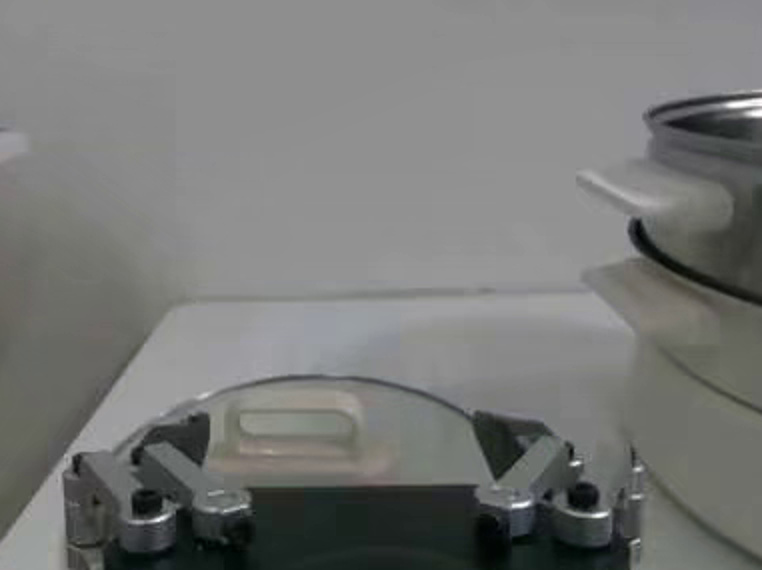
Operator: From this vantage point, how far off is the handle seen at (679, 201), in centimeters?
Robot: The depth is 31.6 cm.
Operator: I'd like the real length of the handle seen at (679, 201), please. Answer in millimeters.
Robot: It measures roughly 86 mm.
